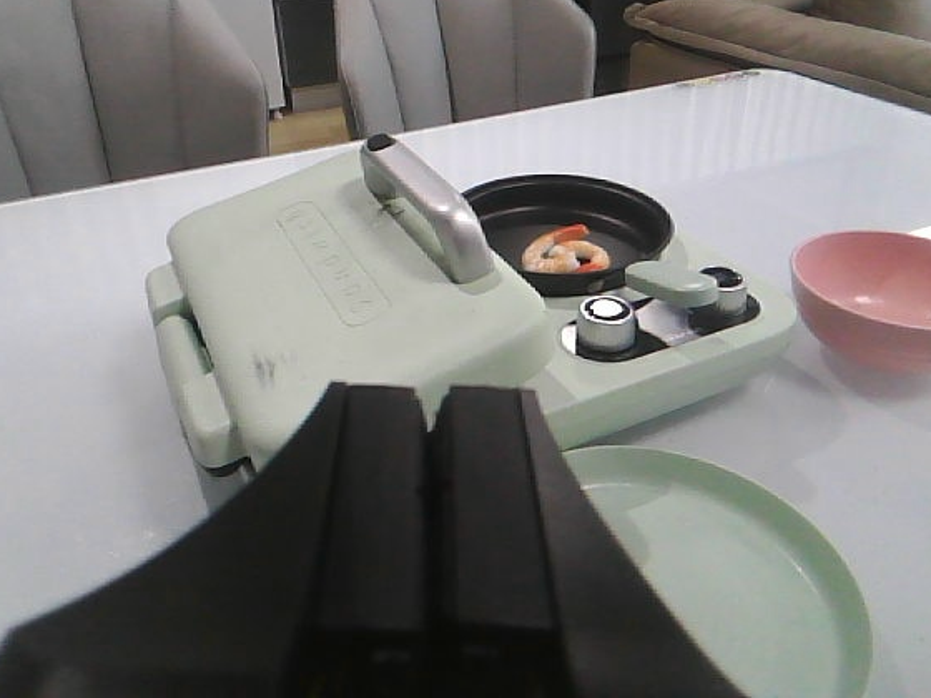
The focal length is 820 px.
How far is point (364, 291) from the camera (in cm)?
44.5
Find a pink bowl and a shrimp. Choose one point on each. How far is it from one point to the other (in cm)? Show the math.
Pink bowl: at (881, 294), depth ≈ 60.4 cm
Shrimp: at (559, 250), depth ≈ 57.4 cm
Gap in the image plane ≈ 24.1 cm
Depth gap = 60.4 − 57.4 = 3.0 cm
Distance = √(gap in the image plane² + depth gap²) = √(24.1² + 3.0²) = 24.3 cm
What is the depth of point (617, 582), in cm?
7.5
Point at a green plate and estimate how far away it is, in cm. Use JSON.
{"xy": [748, 574], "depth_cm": 40.0}
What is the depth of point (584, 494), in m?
0.090
